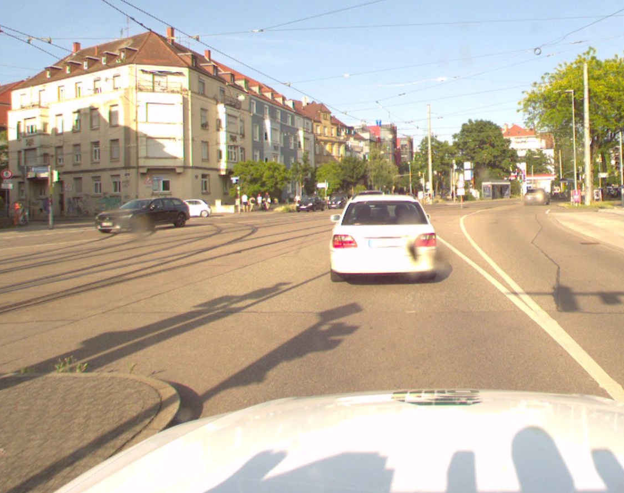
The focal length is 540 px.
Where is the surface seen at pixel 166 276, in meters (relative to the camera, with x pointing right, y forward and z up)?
(-2.55, 10.97, -0.51)

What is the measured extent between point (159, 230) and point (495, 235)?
16.8 m

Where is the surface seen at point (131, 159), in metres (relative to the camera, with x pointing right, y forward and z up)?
(-16.24, 55.14, 8.33)

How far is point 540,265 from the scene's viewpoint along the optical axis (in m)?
10.2

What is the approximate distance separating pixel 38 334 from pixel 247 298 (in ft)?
8.19

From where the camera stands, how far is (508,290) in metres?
8.02

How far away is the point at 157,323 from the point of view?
276 inches

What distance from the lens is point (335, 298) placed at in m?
8.06

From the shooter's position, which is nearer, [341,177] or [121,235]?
[121,235]

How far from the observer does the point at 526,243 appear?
47.1 ft

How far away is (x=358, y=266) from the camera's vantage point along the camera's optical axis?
8055 millimetres

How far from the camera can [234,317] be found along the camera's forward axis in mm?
7076

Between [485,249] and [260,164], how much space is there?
170 feet

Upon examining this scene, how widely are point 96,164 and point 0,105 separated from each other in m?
25.8

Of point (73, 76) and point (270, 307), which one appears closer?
point (270, 307)

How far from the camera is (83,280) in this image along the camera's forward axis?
37.0ft

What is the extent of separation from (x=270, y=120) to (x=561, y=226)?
5707cm

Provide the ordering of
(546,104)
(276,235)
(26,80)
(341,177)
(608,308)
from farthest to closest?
(341,177)
(26,80)
(546,104)
(276,235)
(608,308)

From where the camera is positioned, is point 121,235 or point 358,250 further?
point 121,235

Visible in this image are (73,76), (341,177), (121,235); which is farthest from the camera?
(341,177)

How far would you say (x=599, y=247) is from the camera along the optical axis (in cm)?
1261

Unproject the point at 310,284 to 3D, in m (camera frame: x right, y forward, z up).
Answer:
(0.05, 9.43, -0.60)

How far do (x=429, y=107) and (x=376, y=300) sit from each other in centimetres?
5478
